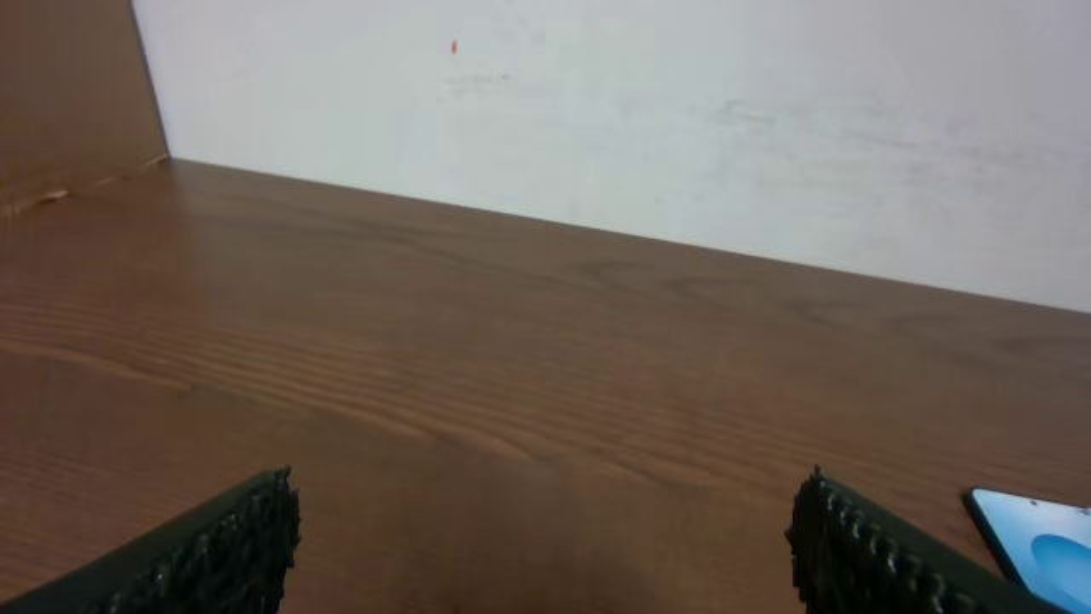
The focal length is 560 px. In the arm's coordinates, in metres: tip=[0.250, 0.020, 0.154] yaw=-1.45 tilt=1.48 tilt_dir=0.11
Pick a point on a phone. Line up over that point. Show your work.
Phone: pixel (1035, 529)
Going straight down, the gripper lands: below the image
Offset right in the image ≈ 0.294 m
Offset up in the image ≈ 0.136 m
Image right, in the arm's axes = (cos(yaw), sin(yaw)) = (cos(-1.45), sin(-1.45)) = (0.121, -0.993)
Image up, in the arm's axes = (-sin(yaw), cos(yaw)) = (0.993, 0.121)
Move = offset right × image right + offset up × image up = 0.294 × (0.121, -0.993) + 0.136 × (0.993, 0.121) = (0.171, -0.275) m
Goal = tip + move = (0.250, 0.020) + (0.171, -0.275) = (0.421, -0.255) m
Length of the move = √(0.171² + (-0.275)²) = 0.324 m
Lined up before the move (within 0.02 m)? 0.324 ≥ 0.02, so no
